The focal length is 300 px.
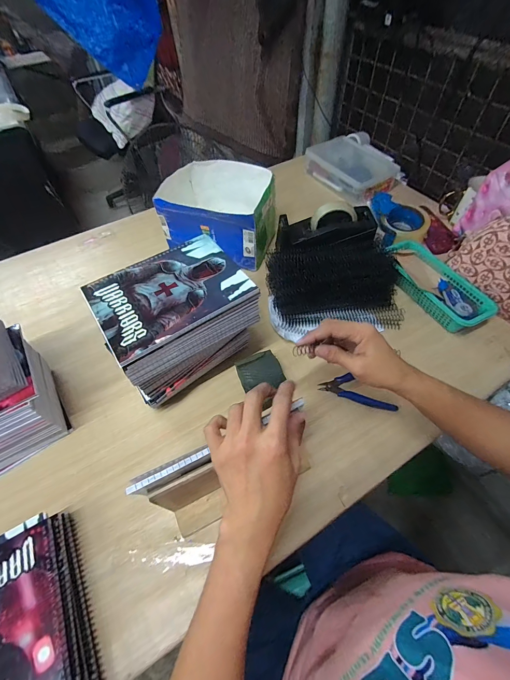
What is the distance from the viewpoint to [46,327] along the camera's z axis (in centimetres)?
61.1

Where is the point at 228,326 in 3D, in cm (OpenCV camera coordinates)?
(-3.7, -2.0, 42.0)

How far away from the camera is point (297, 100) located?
99.7 cm

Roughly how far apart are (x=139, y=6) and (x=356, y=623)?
184.2 cm

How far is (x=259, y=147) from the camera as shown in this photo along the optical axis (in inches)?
47.90

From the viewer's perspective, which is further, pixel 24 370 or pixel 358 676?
pixel 24 370

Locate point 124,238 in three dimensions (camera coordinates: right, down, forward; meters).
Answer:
(-0.333, -0.258, 0.752)

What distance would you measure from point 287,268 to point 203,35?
3.756ft

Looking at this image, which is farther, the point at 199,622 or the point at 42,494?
the point at 42,494

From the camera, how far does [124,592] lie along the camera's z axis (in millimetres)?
362

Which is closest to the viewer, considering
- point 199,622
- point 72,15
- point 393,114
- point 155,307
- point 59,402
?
point 199,622

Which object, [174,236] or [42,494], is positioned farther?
[174,236]

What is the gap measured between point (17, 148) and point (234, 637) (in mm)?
2413

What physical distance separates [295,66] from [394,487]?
1.66 m

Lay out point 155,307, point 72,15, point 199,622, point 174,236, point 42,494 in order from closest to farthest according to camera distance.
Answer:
point 199,622
point 155,307
point 42,494
point 174,236
point 72,15

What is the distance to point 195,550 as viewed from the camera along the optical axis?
38.3cm

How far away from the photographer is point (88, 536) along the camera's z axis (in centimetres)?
40.1

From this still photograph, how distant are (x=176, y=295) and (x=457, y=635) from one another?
40.2cm

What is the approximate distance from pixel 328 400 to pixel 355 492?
5.34 inches

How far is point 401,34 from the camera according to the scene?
2.389 ft

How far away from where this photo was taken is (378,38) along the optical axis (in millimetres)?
780

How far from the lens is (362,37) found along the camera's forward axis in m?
0.82

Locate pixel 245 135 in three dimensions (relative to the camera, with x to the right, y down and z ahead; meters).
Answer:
(-0.039, -0.837, 1.207)
